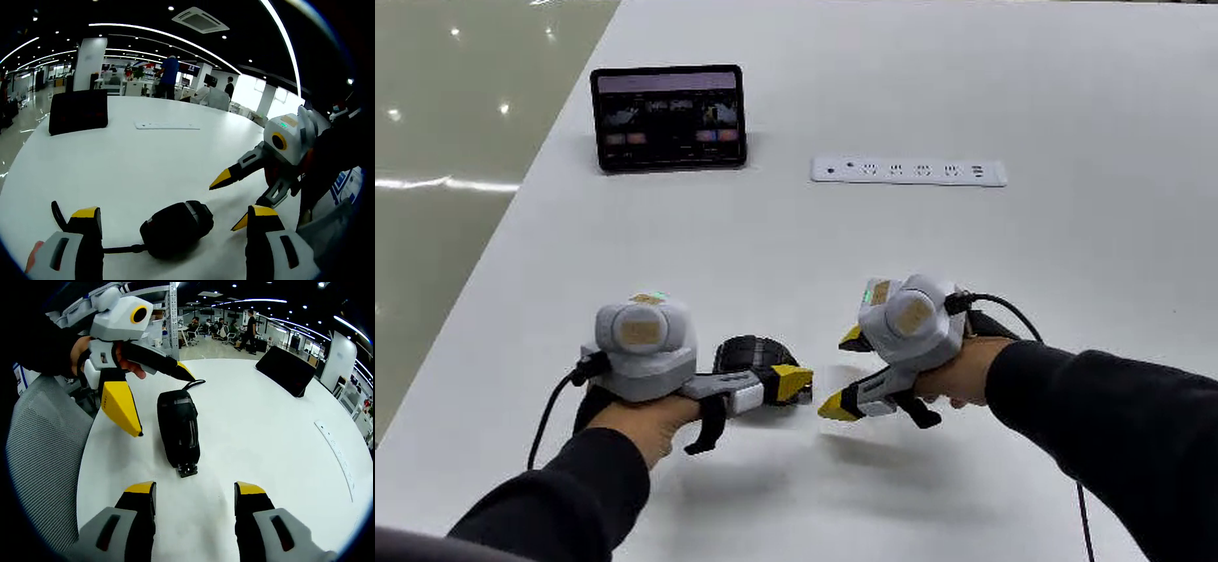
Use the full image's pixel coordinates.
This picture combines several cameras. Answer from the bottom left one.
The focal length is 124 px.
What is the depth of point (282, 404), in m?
0.267
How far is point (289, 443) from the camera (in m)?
0.184
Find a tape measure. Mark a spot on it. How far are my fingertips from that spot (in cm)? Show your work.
Where the fingertips would meet: pixel (194, 481), depth ≈ 12.5 cm
Tape measure: pixel (179, 431), depth ≈ 13.6 cm
Forward = object depth − fingertip depth = 13.6 − 12.5 = 1.1 cm
Right of the fingertips ≈ -1.7 cm
Down from the fingertips ≈ -5.6 cm
Total distance = √(forward² + right² + down²) = √(1.1² + (-1.7)² + (-5.6)²) = 6.0 cm
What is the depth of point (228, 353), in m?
2.855
